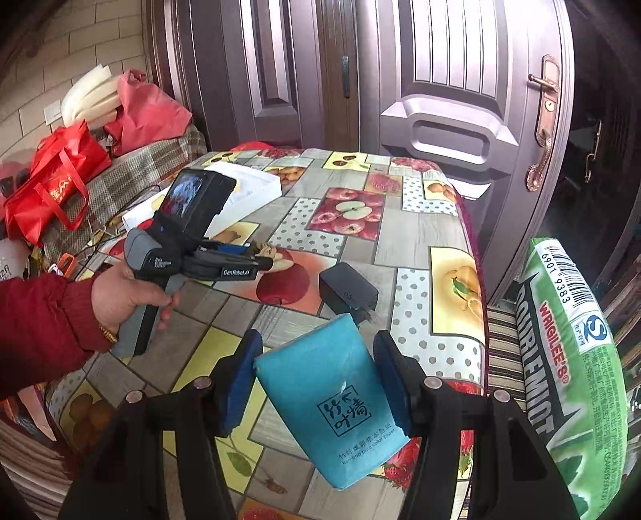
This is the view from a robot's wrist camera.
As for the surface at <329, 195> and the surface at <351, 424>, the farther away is the surface at <329, 195>.
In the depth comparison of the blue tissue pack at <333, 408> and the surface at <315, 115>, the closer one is the blue tissue pack at <333, 408>.
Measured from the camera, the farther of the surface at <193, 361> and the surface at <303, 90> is the surface at <303, 90>.
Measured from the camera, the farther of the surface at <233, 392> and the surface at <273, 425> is the surface at <273, 425>.
